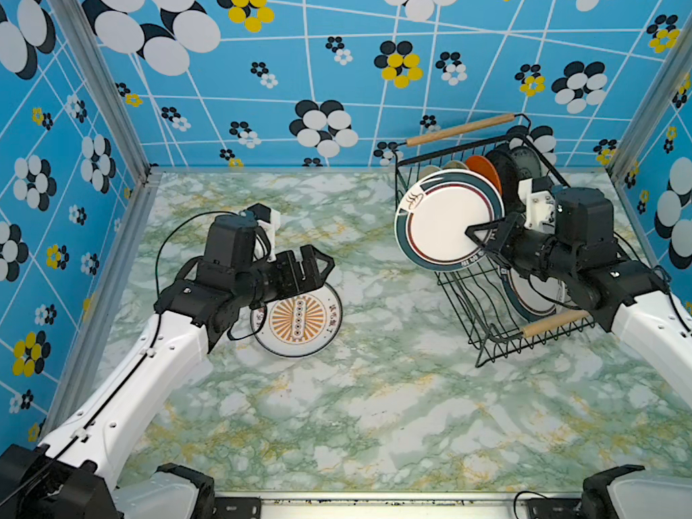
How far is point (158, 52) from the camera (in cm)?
101.2
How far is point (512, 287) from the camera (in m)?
0.991
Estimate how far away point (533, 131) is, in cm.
118.2
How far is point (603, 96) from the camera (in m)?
1.108
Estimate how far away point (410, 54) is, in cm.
103.7
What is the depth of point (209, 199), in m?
1.177
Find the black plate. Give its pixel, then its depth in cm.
(503, 160), 103.9 cm
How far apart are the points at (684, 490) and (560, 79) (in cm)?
80.5
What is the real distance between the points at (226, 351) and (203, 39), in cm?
61.9
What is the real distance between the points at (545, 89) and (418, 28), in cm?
32.9
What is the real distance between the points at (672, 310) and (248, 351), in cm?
68.5
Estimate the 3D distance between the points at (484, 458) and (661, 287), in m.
0.429
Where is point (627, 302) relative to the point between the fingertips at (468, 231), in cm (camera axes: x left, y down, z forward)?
-11.4, 6.9, -25.4
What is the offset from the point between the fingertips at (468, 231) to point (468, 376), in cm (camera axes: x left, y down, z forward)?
-2.6, 26.9, 10.4
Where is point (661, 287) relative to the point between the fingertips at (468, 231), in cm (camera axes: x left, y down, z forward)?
-15.8, 5.5, -24.2
